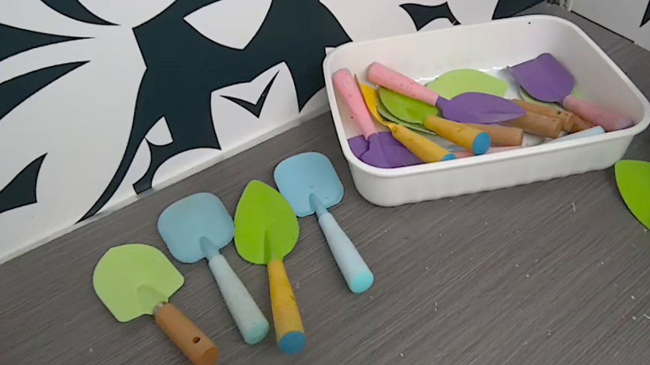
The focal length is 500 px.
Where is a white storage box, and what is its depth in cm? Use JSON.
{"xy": [491, 45], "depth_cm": 71.2}
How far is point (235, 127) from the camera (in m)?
0.676
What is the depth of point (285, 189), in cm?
58.8
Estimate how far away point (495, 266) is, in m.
0.517
